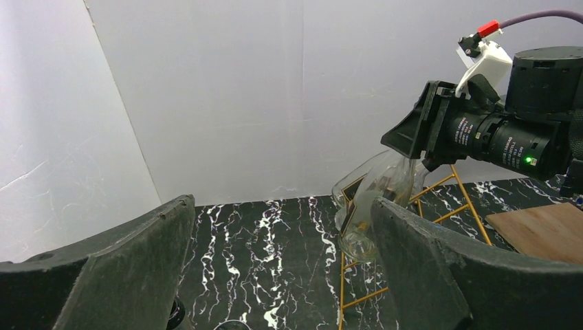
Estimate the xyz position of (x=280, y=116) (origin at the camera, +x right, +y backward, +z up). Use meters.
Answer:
(-0.014, -0.721, 0.125)

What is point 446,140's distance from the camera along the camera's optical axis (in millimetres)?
362

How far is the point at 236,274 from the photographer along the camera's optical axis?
63.3 cm

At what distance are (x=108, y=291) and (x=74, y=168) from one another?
0.538 m

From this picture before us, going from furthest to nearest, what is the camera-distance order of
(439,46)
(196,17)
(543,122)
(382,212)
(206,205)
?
1. (206,205)
2. (439,46)
3. (196,17)
4. (543,122)
5. (382,212)

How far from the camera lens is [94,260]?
2.87 inches

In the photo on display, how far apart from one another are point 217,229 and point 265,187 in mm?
171

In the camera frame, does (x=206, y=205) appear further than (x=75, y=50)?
Yes

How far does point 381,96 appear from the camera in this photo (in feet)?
2.324

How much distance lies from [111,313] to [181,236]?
0.174 ft

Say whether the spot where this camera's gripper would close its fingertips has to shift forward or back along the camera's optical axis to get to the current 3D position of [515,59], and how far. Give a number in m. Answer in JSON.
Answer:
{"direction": "forward", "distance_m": 0.119}

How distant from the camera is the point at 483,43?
1.088ft

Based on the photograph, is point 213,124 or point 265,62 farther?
point 213,124

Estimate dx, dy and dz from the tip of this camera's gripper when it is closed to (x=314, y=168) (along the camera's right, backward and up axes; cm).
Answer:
(7.9, -65.1, 1.6)

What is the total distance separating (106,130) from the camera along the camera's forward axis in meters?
0.610

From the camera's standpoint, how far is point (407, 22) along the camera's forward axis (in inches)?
24.67

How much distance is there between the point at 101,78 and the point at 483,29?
0.661 metres

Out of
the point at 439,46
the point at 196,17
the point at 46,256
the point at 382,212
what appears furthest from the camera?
the point at 439,46

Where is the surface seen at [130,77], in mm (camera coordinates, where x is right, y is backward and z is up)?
(-345, -653, 201)

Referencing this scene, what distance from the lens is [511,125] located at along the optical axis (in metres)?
0.297

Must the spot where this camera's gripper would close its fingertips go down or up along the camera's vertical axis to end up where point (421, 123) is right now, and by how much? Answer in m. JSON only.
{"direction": "up", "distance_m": 0.074}

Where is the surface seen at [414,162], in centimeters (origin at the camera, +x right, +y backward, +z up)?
(18.0, -41.3, 0.8)

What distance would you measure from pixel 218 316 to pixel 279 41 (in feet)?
1.857

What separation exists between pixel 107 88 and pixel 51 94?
163mm

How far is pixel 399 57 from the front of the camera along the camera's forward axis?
26.13 inches

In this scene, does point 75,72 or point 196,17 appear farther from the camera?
point 196,17

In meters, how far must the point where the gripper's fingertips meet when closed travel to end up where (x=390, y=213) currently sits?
0.052
